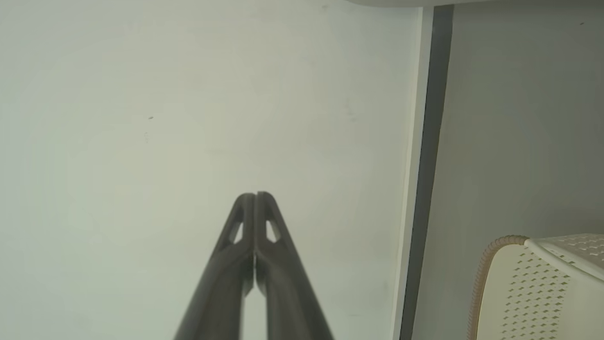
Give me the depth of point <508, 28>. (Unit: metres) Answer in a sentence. The camera sees point <508, 28> at a depth of 0.49 meters.
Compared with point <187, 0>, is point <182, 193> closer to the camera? No
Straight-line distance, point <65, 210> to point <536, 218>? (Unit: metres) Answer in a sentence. As the crow flies, point <65, 210> to point <536, 218> is 0.79 meters.
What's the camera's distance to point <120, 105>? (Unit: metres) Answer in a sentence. Point <120, 105> lies at roughly 0.52 meters from the camera.
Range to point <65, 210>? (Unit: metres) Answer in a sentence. The range from the camera to point <65, 210> is 0.54 meters.
